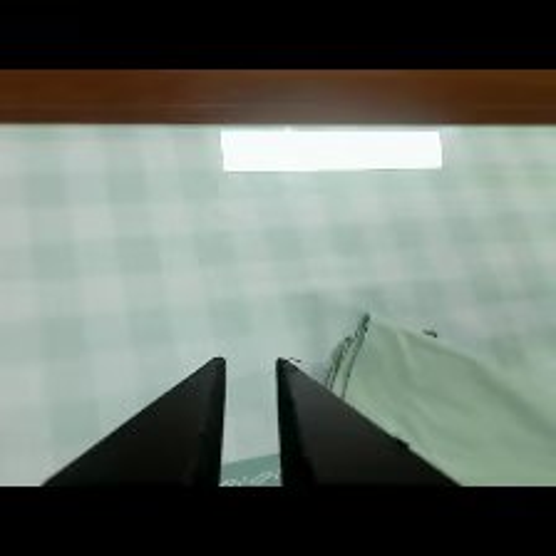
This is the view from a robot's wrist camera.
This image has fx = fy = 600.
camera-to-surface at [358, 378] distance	59.6 cm.
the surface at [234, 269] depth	60.3 cm.
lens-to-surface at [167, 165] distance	62.9 cm.
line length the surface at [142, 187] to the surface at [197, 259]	9.5 cm.
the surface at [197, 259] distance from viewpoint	59.5 cm.
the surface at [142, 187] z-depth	60.8 cm.
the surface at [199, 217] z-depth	61.5 cm.
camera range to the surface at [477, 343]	65.5 cm.
